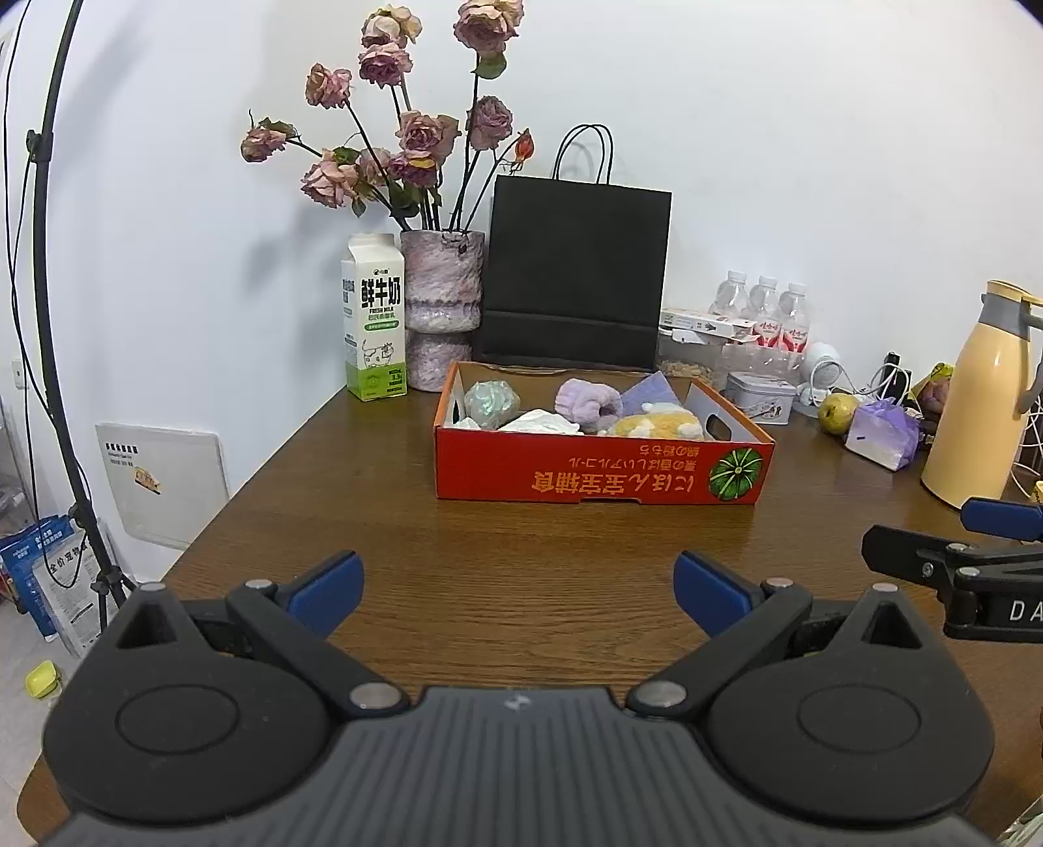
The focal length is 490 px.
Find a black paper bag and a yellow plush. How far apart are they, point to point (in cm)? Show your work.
Black paper bag: pixel (577, 274), depth ≈ 65.4 cm
Yellow plush: pixel (658, 424), depth ≈ 47.3 cm
Gap in the image plane ≈ 22.2 cm
Depth gap = 65.4 - 47.3 = 18.1 cm
Straight-line distance = sqrt(gap in the image plane^2 + depth gap^2) = sqrt(22.2^2 + 18.1^2) = 28.6 cm
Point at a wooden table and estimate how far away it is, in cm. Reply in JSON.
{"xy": [521, 567], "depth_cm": 35.7}
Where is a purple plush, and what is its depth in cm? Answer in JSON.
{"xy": [583, 404], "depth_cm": 53.2}
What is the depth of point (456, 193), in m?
0.71
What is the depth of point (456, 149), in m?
0.68
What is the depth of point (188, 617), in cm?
7.0
